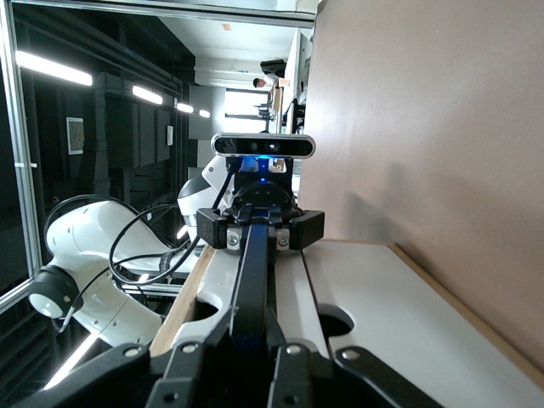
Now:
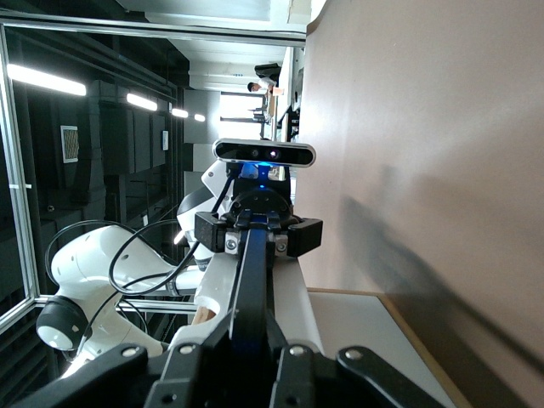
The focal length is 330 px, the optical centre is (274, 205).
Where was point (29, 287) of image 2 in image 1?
[33, 267]
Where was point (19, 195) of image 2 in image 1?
[24, 175]
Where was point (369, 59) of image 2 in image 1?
[380, 11]
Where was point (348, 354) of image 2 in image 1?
on the gripper
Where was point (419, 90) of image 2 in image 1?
[434, 18]
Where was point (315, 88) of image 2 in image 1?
[323, 65]
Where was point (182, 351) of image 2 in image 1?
on the gripper
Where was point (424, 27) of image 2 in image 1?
out of view
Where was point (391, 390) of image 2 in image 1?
on the gripper
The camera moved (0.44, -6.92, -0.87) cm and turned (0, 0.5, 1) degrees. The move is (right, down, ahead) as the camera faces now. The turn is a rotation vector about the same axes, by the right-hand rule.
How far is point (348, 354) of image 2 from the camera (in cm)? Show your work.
In image 1: it moves with the camera, so can't triangulate
Estimated depth: about 10.8 cm
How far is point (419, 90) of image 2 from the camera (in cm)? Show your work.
In image 1: (434, 18)
Lens distortion: small
Corrected for the turn = (434, 18) rotated by (0, -0.5, -1) degrees = (427, 16)
Parallax in y = 16 - 90 = -74 px
Pixels from centre = 16 - 205 = -189 px
Depth = (focal length * move down - pixels from centre * move ahead) / parallax = (330 * (-6.92) - (-189) * (-0.87)) / (-74) = (-2283.6 - 164.43) / (-74) = -2448.03 / (-74) = 33.1 cm
